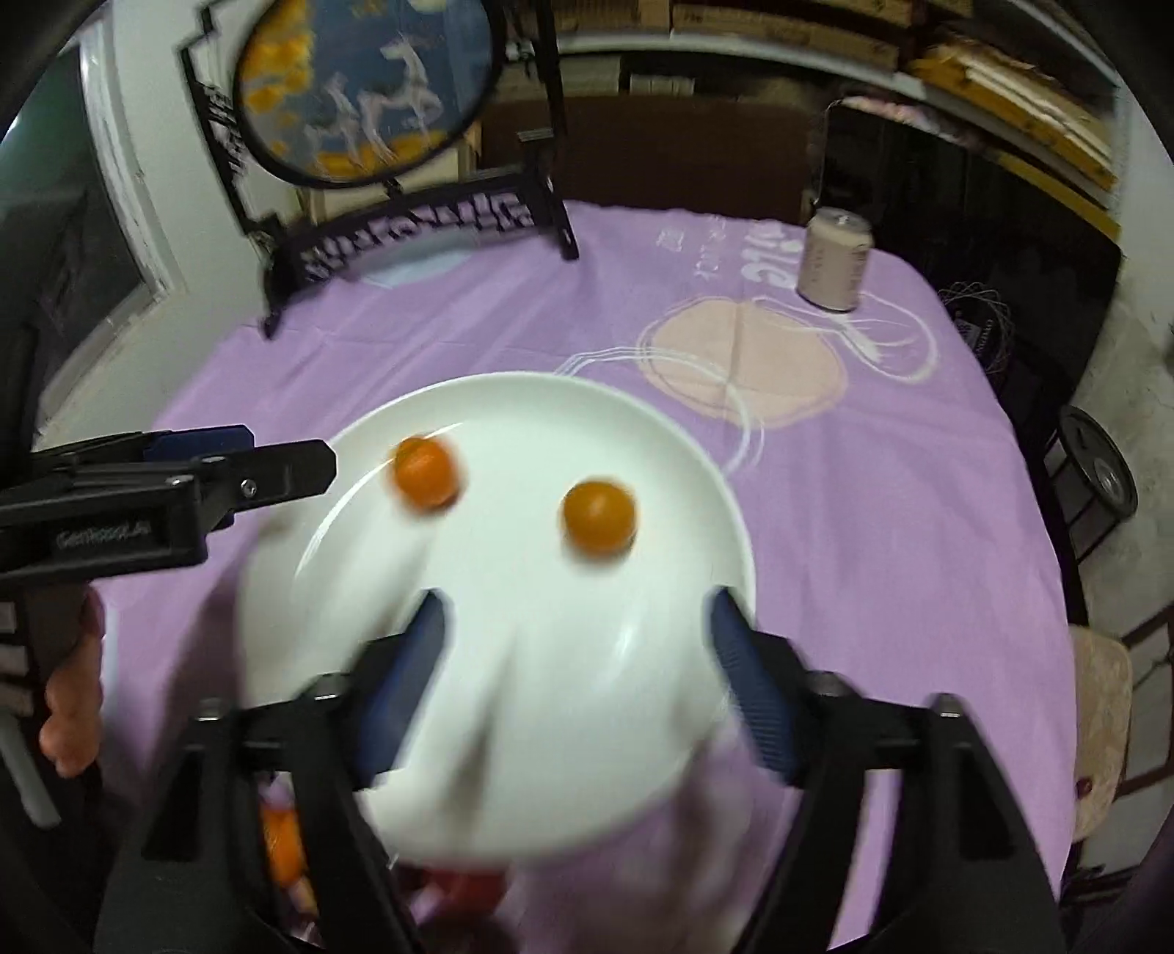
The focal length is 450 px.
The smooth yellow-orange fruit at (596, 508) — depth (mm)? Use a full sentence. From where the picture was taken, the smooth yellow-orange fruit at (596, 508) is about 198 millimeters away.
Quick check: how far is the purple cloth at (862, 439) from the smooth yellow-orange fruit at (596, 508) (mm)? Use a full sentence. The actual distance between the purple cloth at (862, 439) and the smooth yellow-orange fruit at (596, 508) is close to 190 millimeters.
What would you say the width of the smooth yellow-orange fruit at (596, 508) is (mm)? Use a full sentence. The smooth yellow-orange fruit at (596, 508) is approximately 32 millimeters in width.
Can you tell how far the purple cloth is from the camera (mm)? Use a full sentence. In this image, the depth of the purple cloth is roughly 254 millimeters.
